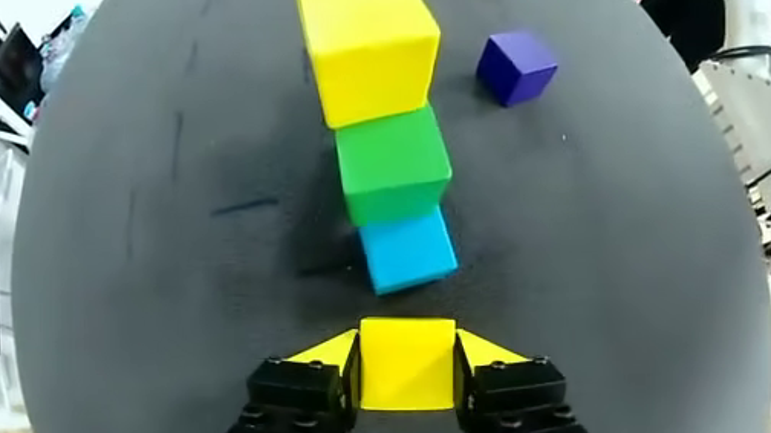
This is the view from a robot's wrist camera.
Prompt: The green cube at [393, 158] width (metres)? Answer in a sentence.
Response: Width-wise, the green cube at [393, 158] comes in at 0.030 m.

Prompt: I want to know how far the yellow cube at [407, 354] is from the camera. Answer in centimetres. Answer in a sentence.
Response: The distance from the camera to the yellow cube at [407, 354] is 9.8 cm.

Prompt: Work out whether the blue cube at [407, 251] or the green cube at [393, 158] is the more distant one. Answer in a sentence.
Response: Given the blue cube at [407, 251] and the green cube at [393, 158], the farther one from the lens is the blue cube.

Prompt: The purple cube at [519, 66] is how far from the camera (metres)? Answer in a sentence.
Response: The purple cube at [519, 66] is at a depth of 0.146 m.

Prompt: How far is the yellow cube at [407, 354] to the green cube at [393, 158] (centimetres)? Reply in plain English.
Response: Straight-line distance, the yellow cube at [407, 354] to the green cube at [393, 158]: 6.2 cm.

